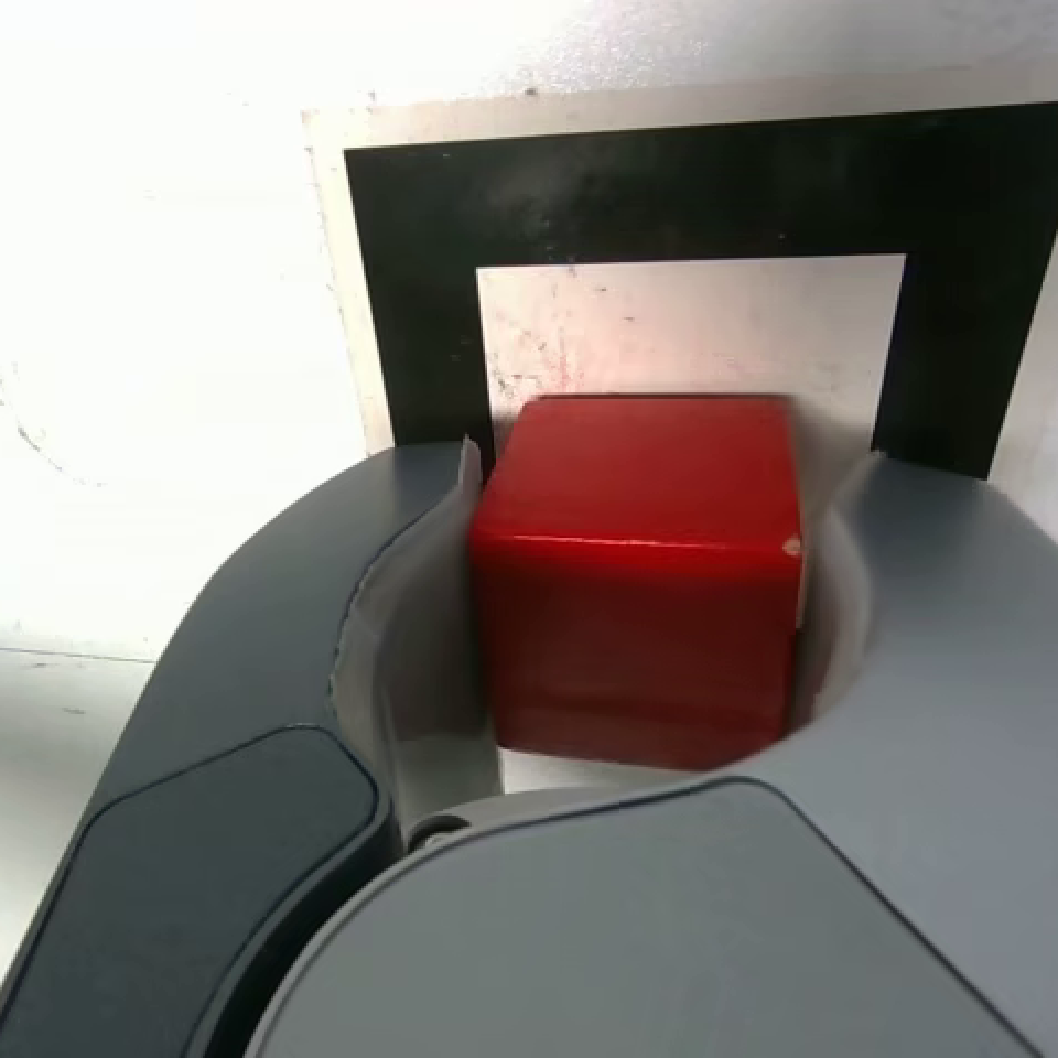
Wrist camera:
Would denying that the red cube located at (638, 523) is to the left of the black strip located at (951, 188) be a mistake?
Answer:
yes
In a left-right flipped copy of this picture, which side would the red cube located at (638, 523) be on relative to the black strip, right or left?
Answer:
right
